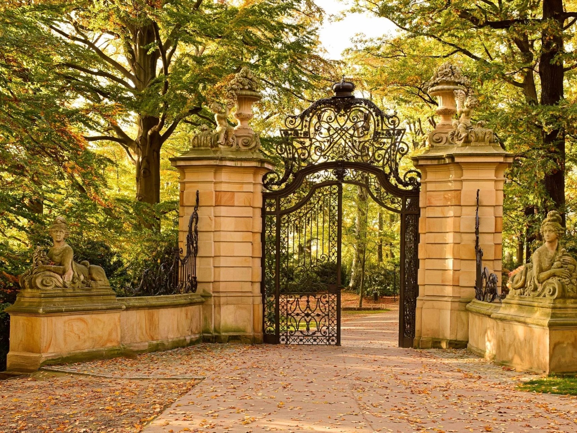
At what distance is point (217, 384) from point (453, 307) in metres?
5.38

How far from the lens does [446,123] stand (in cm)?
1270

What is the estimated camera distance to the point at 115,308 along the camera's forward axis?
1027cm

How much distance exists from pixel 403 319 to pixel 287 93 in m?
7.37

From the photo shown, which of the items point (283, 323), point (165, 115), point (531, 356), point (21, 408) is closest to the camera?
point (21, 408)

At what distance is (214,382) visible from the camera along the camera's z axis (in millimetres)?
8244

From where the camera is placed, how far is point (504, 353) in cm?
988

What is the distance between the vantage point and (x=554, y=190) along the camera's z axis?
16.3 m

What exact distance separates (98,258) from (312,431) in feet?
29.5

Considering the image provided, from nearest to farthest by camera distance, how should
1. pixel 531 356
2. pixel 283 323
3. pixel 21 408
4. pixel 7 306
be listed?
pixel 21 408 < pixel 531 356 < pixel 7 306 < pixel 283 323

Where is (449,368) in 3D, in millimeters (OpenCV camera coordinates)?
(2326, 2187, 9836)

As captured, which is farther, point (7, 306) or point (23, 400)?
point (7, 306)

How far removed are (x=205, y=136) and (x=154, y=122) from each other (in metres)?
5.39

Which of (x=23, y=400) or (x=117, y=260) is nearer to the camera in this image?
(x=23, y=400)

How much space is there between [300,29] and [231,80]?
14.4ft

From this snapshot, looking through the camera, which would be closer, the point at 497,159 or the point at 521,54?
the point at 497,159

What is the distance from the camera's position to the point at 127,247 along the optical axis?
1374 centimetres

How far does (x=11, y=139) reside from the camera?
1017 cm

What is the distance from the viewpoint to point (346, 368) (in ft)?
31.8

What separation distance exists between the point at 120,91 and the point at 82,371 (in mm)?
8792

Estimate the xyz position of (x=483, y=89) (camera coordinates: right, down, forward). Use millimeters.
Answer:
(5177, -3365, 18056)

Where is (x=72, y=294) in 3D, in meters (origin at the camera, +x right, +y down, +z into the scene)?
(-3.07, 1.11, 9.74)

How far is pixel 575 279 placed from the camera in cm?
902
